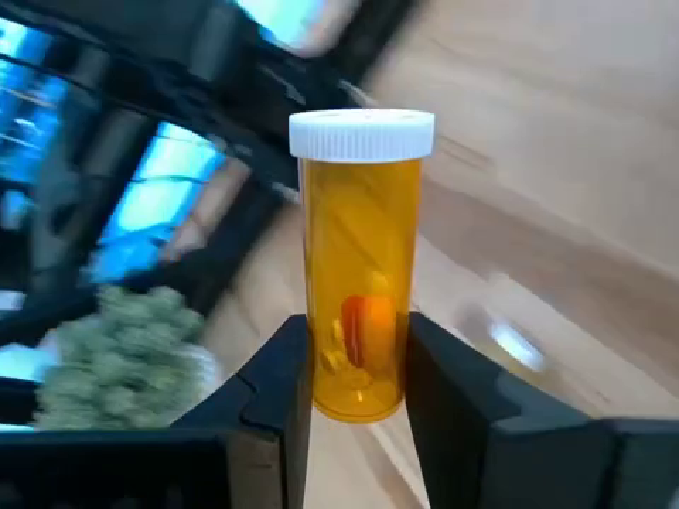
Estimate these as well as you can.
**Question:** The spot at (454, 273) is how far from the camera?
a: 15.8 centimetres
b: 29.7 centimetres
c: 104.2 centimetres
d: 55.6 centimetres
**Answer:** b: 29.7 centimetres

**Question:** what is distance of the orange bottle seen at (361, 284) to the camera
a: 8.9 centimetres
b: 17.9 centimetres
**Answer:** a: 8.9 centimetres

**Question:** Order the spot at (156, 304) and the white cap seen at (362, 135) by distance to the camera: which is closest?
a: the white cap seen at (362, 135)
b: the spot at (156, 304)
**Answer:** a: the white cap seen at (362, 135)

